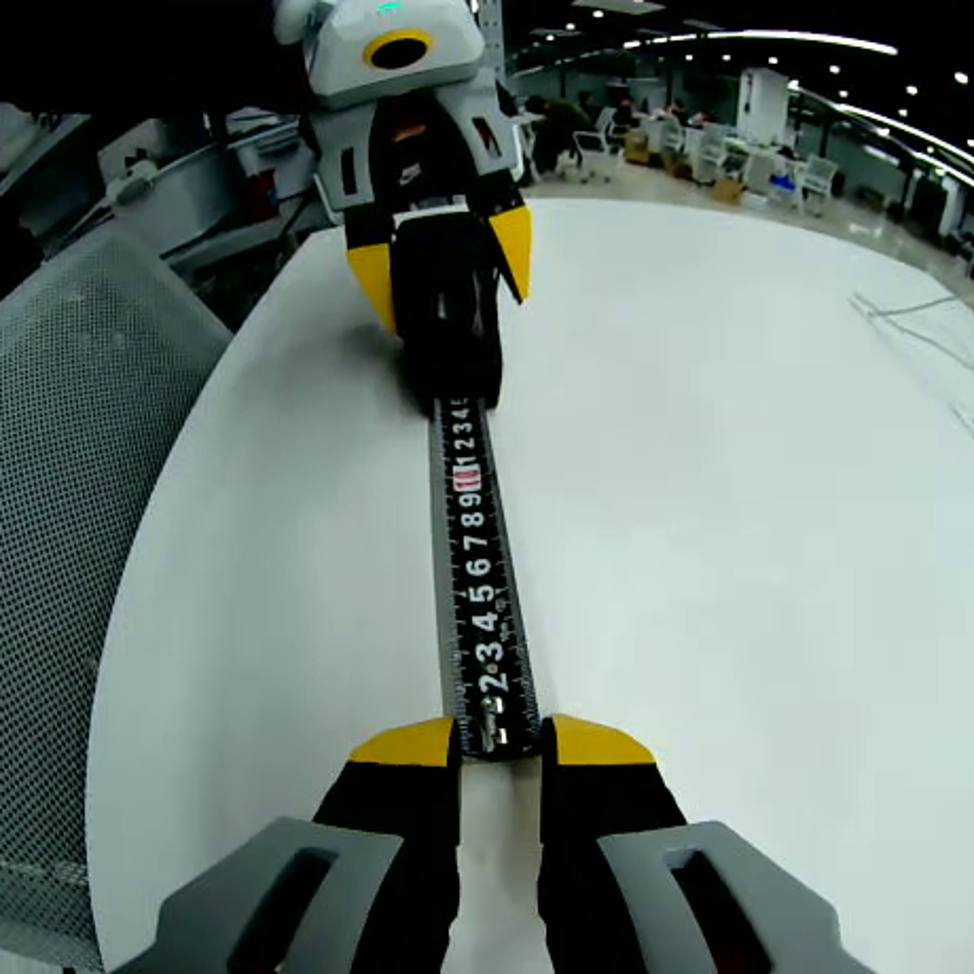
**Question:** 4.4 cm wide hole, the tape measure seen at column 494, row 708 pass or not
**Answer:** Yes

